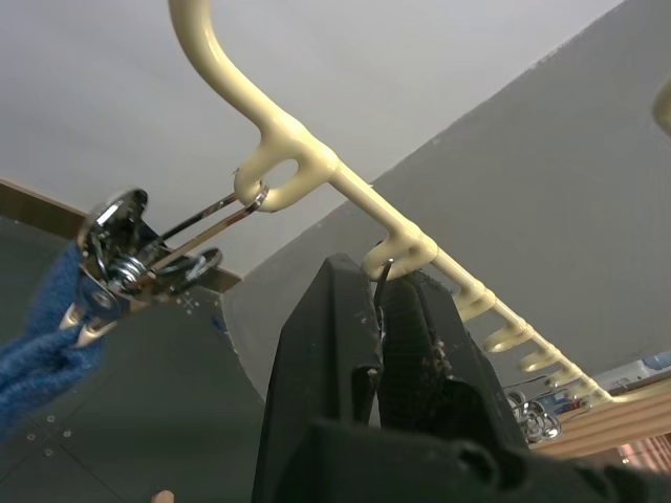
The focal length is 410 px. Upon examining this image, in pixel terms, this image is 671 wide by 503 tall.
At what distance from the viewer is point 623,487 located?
0.05m

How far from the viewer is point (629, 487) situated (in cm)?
5.1

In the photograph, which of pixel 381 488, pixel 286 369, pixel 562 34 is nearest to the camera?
pixel 381 488

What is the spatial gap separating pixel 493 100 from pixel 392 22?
0.26 m

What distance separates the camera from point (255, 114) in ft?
0.27

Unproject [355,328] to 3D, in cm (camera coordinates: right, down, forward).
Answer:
(0.3, 1.2, 6.7)

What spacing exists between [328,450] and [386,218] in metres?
0.06

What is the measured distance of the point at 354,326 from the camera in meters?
0.07

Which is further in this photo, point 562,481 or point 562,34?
point 562,34

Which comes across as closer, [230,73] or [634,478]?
[634,478]

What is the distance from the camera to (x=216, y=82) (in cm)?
7.6

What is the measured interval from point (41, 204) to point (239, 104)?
2.910 ft

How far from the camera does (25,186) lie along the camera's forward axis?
0.74m

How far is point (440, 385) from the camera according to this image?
6.4 cm

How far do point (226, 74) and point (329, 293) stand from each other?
45mm

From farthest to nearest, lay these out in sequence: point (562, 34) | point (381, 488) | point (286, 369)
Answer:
point (562, 34)
point (286, 369)
point (381, 488)

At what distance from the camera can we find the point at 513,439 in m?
0.06

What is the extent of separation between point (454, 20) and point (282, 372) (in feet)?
2.63

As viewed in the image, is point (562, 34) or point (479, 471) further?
point (562, 34)

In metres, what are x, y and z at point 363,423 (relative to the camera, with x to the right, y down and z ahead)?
(0.004, 0.025, 0.061)

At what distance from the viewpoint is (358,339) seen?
0.07 m

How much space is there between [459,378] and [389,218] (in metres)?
0.04

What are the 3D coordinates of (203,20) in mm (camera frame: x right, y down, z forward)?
(-24, -42, 72)
